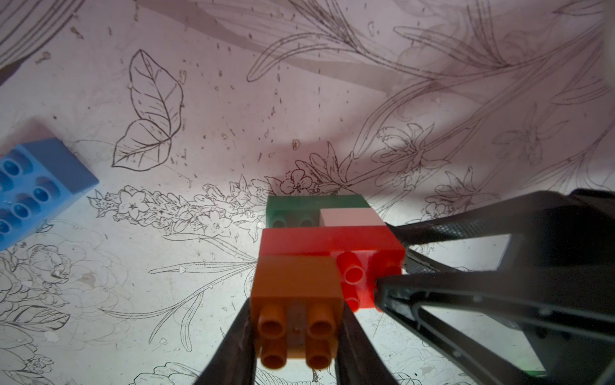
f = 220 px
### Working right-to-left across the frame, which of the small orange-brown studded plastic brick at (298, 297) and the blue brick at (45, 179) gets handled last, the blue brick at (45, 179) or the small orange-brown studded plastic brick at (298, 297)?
The blue brick

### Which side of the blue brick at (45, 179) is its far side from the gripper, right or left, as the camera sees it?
Left

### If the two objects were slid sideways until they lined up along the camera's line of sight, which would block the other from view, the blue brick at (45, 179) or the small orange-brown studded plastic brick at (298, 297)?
The small orange-brown studded plastic brick

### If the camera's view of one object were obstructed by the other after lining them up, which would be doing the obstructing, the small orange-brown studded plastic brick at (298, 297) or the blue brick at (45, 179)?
The small orange-brown studded plastic brick

